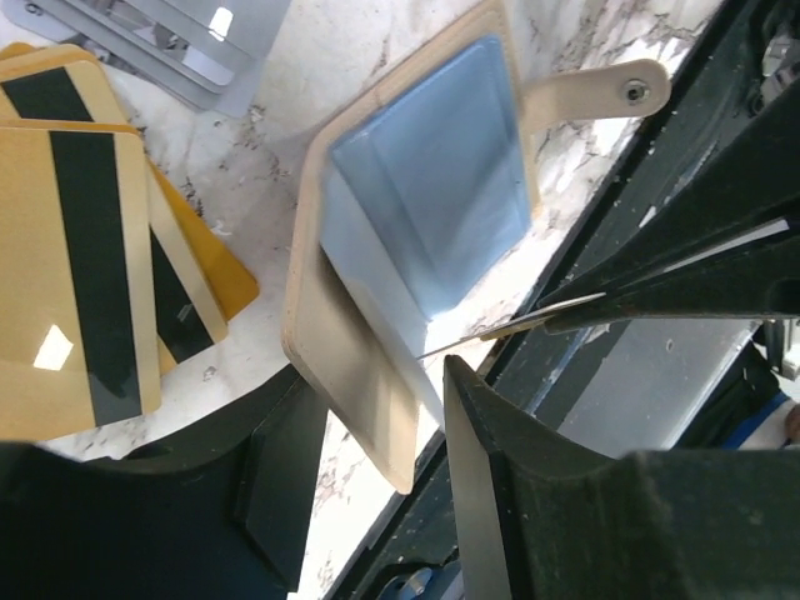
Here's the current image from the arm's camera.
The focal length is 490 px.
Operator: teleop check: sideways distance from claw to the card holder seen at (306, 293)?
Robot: left 0.7 inches
